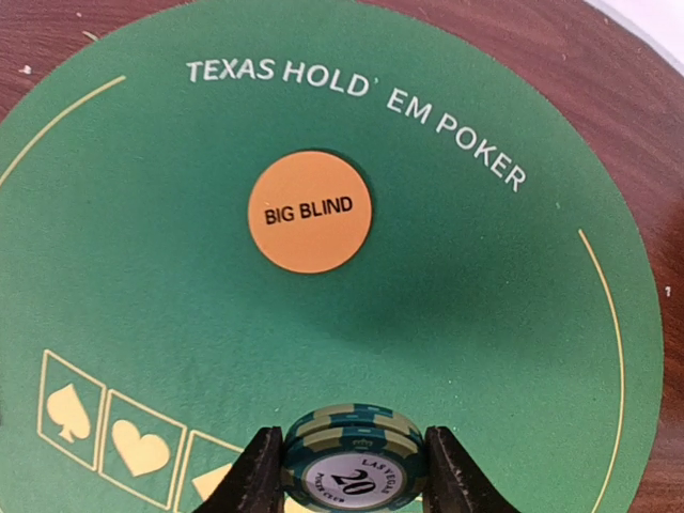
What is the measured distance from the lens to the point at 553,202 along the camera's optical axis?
150mm

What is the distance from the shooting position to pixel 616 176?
15.5 cm

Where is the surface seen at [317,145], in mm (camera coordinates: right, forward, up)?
(-12, 146, 45)

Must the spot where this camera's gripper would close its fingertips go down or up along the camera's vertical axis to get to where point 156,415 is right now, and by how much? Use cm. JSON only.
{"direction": "down", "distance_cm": 1.9}

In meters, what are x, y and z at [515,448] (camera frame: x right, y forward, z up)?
(0.081, 0.145, -0.094)

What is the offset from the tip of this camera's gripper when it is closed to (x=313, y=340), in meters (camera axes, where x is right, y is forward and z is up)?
(-0.015, 0.051, 0.020)

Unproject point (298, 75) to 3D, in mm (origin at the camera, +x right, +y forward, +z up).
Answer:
(-22, 147, 80)

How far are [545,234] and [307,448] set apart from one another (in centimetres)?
13.5

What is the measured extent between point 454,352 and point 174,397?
12.4 cm

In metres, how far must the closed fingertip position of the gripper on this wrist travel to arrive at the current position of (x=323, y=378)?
0.052

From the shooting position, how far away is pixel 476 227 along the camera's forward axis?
0.148m

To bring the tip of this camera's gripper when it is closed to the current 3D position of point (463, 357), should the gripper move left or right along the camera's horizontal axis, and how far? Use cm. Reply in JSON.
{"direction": "right", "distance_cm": 4.8}

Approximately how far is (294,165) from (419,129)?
0.183 feet

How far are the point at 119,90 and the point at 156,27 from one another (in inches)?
1.56

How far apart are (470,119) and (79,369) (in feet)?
0.724

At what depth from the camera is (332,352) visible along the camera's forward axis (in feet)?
0.471

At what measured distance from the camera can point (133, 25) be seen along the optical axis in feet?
0.478

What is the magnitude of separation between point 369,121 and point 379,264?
0.200ft

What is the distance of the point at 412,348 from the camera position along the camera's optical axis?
0.145 m

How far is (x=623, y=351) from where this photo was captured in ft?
0.490

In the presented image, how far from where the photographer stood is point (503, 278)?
148 mm

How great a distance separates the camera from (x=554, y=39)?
15.7cm
